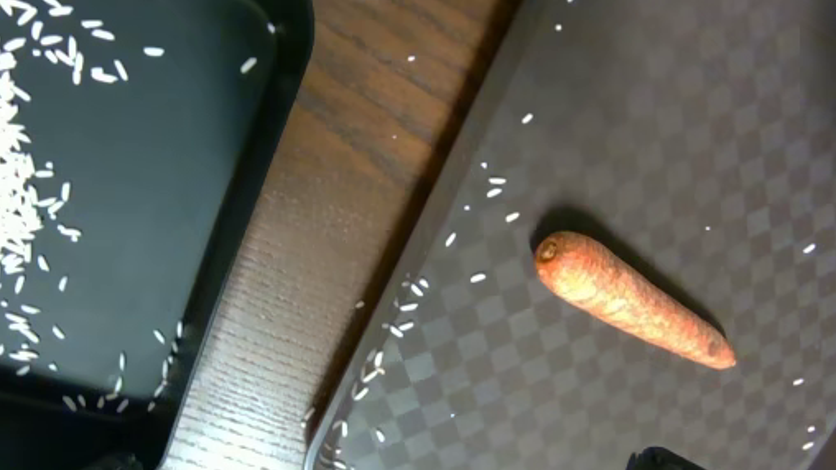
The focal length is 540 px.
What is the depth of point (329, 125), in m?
0.20
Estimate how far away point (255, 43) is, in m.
0.18
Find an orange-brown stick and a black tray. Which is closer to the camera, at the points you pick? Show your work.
Orange-brown stick: pixel (588, 278), depth ≈ 21.2 cm
Black tray: pixel (157, 140), depth ≈ 18.7 cm
Comparison: 18.7 < 21.2
Closer: black tray
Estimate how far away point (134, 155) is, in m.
0.19
